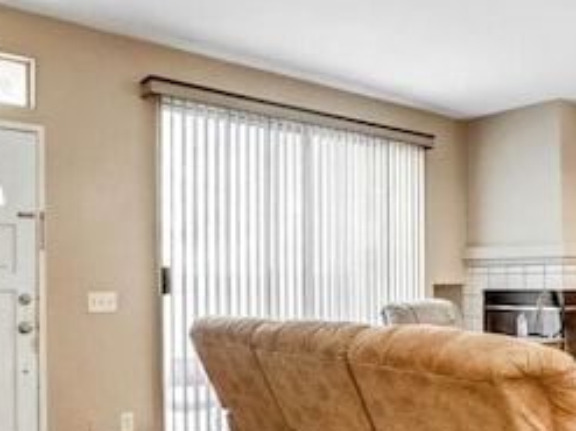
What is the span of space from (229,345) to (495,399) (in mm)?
1347

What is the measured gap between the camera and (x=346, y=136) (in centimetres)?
532

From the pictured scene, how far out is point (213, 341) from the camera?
2.91 m

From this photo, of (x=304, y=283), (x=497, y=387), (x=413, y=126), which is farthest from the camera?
(x=413, y=126)

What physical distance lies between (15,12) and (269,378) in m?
2.64

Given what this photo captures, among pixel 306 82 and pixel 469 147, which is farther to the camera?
pixel 469 147

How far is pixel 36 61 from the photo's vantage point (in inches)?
162

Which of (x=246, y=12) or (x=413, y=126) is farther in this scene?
(x=413, y=126)

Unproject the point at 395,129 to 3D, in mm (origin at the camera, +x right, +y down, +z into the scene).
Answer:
(915, -701, 5579)

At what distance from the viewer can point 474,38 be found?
4.16 metres

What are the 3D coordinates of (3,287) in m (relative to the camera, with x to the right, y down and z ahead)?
(-1.48, 0.40, 3.87)

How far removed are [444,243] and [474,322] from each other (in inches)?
31.7

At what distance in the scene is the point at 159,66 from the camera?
4.52 metres

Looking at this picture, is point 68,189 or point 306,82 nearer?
point 68,189

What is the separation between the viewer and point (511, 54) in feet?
14.5

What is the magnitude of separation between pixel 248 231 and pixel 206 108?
0.85 m

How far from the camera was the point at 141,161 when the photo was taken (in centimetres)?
437

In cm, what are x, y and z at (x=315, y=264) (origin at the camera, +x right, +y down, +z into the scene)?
(23, 37, 502)

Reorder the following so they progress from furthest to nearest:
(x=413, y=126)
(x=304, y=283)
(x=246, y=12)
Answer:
(x=413, y=126), (x=304, y=283), (x=246, y=12)

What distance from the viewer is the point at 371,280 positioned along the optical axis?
17.7 feet

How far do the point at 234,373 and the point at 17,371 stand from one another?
1582 mm

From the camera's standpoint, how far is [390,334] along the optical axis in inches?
79.8

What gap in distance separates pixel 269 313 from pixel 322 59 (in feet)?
5.78
